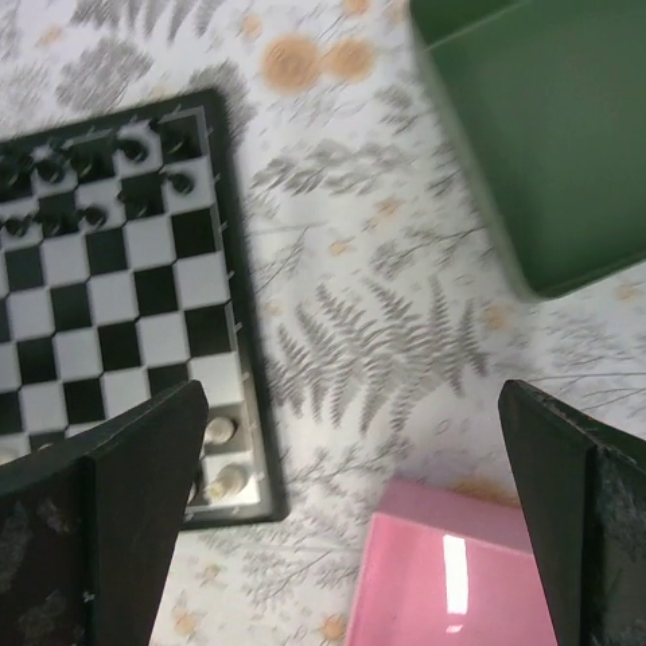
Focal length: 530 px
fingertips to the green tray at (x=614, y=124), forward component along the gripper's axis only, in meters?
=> The green tray at (x=614, y=124) lies ahead of the gripper tips, along the gripper axis, by 0.217m.
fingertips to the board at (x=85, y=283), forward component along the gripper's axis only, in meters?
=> The board at (x=85, y=283) lies ahead of the gripper tips, along the gripper axis, by 0.170m.
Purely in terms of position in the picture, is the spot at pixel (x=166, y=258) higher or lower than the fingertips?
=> In the picture, the spot at pixel (x=166, y=258) appears higher than the fingertips.
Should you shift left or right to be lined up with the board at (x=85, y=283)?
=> Relative to my fingers, the board at (x=85, y=283) is on my left.
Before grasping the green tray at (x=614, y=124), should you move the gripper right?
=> yes
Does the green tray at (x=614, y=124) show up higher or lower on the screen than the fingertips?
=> The green tray at (x=614, y=124) is higher in the image.
